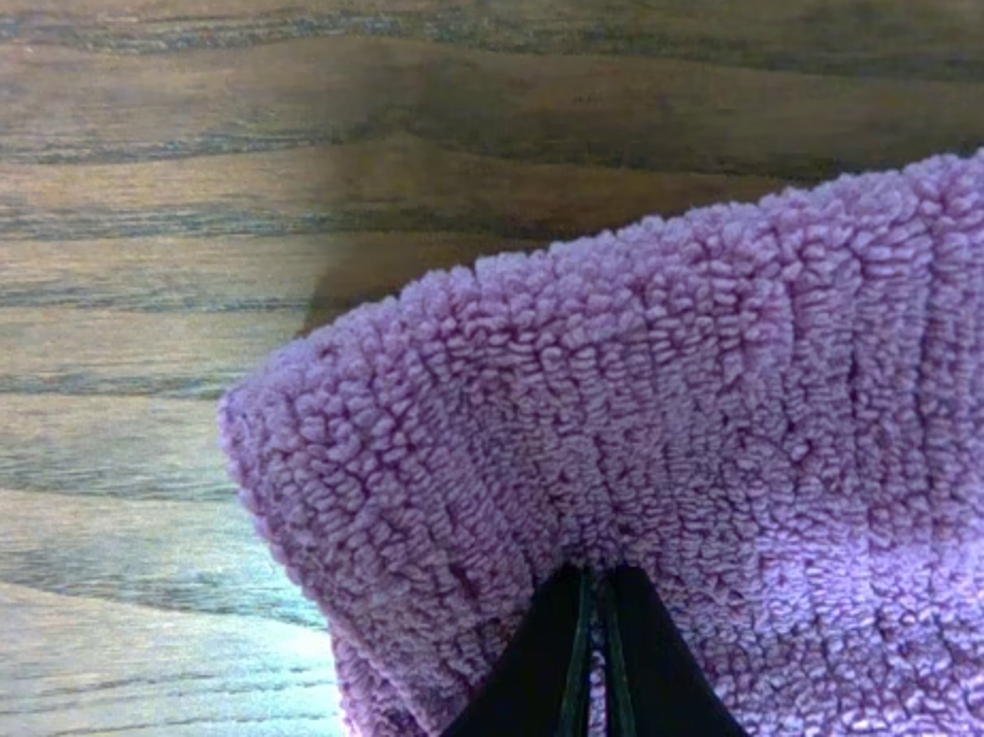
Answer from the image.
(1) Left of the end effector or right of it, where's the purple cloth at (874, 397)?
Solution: right
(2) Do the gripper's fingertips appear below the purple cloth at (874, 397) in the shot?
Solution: yes
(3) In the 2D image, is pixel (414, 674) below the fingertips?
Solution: yes
